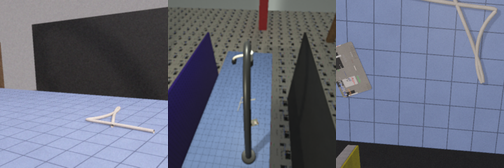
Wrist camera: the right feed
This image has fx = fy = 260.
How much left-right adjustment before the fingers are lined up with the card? 7.1 inches to the left.
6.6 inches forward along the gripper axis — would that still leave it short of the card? Yes.
